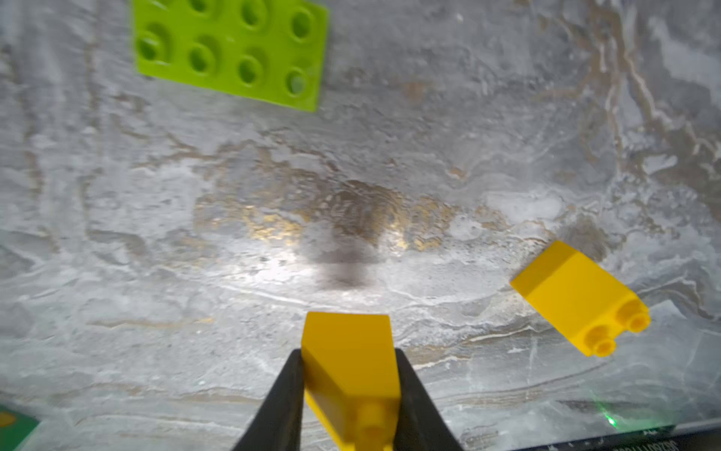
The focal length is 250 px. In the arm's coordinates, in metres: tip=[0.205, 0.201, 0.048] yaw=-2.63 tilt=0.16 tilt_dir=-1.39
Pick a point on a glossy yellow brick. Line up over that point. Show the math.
Glossy yellow brick: at (346, 335)
Going straight down, the gripper lands at: (351, 364)
Offset right in the picture ~ -0.002 m
Offset up in the picture ~ 0.016 m
Picture right, in the arm's axes = (cos(yaw), sin(yaw)) = (cos(-2.63), sin(-2.63)) = (-0.872, -0.490)
Picture up, in the arm's axes = (-sin(yaw), cos(yaw)) = (0.490, -0.872)
Move = offset right * picture right + offset up * picture up = -0.002 * (-0.872, -0.490) + 0.016 * (0.490, -0.872) = (0.010, -0.013) m
Target = tip + move = (0.205, 0.201) + (0.010, -0.013) = (0.215, 0.188) m
Length of the move = sqrt(0.010**2 + (-0.013)**2) = 0.016 m
Lined up before moving (within 0.02 m)? 0.016 < 0.02, so yes
